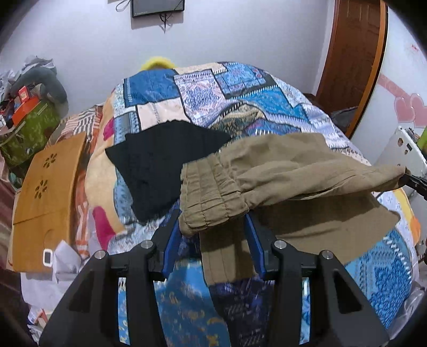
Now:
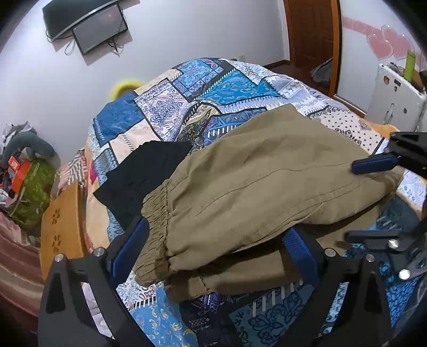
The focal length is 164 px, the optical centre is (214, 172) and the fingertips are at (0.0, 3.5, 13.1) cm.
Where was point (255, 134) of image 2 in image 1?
[299, 144]
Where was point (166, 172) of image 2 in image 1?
[195, 154]
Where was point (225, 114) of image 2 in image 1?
[269, 121]
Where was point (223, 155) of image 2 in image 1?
[275, 146]
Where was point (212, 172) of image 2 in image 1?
[264, 155]
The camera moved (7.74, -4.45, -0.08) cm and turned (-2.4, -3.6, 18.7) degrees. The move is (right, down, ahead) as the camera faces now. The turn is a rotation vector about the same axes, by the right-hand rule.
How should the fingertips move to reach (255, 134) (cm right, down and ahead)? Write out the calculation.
In image 1: (299, 144)
Lens distortion: too large to triangulate
Estimated depth: about 23.0 cm
Right of the camera: about 5.9 cm
Down from the camera: about -5.4 cm
Offset = (right, down, depth) - fingertips = (5.9, -5.4, 23.0) - (0.0, 3.5, 13.1) = (5.9, -8.9, 9.9) cm
Between the fingers? no
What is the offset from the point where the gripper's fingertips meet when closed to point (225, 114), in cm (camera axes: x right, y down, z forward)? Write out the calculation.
In image 1: (269, 121)
Lens distortion: too large to triangulate
Estimated depth: about 33.3 cm
Right of the camera: about 2.2 cm
Down from the camera: about -12.2 cm
Offset = (right, down, depth) - fingertips = (2.2, -12.2, 33.3) - (0.0, 3.5, 13.1) = (2.2, -15.7, 20.2) cm
Between the fingers? no
